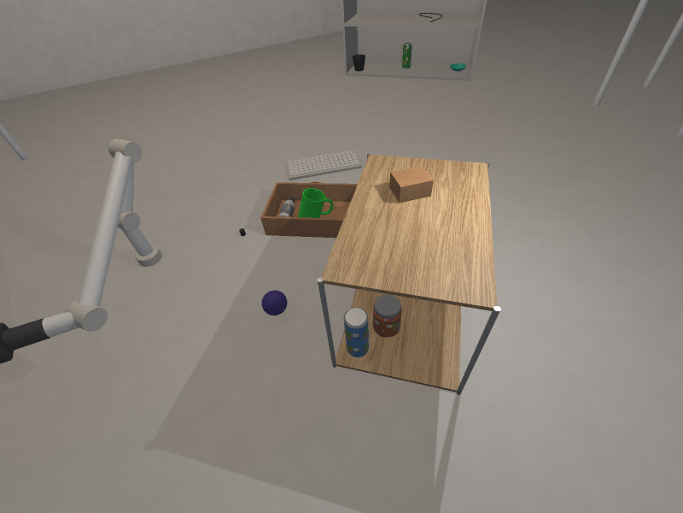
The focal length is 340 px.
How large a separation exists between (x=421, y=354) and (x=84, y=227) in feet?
4.103

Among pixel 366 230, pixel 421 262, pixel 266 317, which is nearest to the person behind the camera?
pixel 421 262

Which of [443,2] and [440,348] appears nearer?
[440,348]

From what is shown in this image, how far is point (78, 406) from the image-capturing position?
2.514ft

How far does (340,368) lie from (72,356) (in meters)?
0.684

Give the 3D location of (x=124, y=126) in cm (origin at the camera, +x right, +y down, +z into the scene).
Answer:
(-117.4, -69.9, 182.1)

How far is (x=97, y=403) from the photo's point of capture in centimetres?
76.9

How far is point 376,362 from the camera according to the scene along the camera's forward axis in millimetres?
785

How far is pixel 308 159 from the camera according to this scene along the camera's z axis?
142.8cm

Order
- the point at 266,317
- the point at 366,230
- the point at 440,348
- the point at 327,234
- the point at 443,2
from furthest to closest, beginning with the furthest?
1. the point at 443,2
2. the point at 327,234
3. the point at 266,317
4. the point at 440,348
5. the point at 366,230

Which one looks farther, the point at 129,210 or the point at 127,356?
the point at 129,210

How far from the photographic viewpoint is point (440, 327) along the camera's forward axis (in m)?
0.838

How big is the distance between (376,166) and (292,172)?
2.094ft

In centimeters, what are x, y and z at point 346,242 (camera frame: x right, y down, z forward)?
(0.9, -2.6, 63.0)

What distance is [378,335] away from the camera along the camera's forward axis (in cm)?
83.4

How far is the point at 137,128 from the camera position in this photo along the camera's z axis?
1.796 metres

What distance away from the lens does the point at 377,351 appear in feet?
2.637

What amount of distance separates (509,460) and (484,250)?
40.5 cm

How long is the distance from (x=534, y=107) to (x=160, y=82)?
2.322 meters

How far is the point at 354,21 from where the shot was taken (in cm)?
197.8

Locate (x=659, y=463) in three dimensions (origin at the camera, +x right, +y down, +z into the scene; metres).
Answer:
(0.587, 0.382, 0.622)

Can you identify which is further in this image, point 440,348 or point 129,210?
point 129,210

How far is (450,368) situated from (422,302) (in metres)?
0.190
